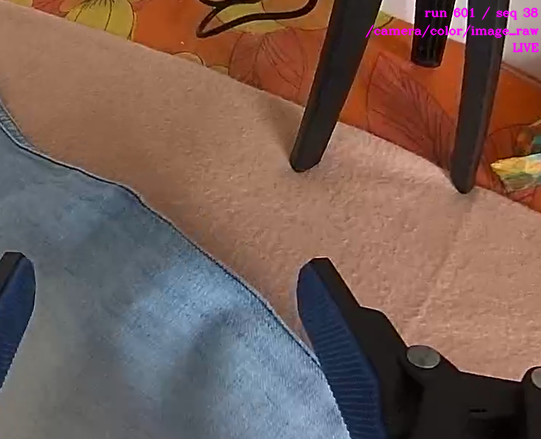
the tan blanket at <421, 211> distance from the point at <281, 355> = 81 millimeters
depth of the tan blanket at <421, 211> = 185 millimeters
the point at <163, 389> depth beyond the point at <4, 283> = 62 millimeters
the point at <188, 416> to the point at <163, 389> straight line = 14 millimeters
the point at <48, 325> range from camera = 164 millimeters
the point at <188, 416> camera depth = 148 millimeters
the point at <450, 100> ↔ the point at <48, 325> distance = 210 millimeters
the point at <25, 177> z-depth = 198 millimeters
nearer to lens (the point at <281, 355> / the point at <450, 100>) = the point at <281, 355>
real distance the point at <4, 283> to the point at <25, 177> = 126 millimeters
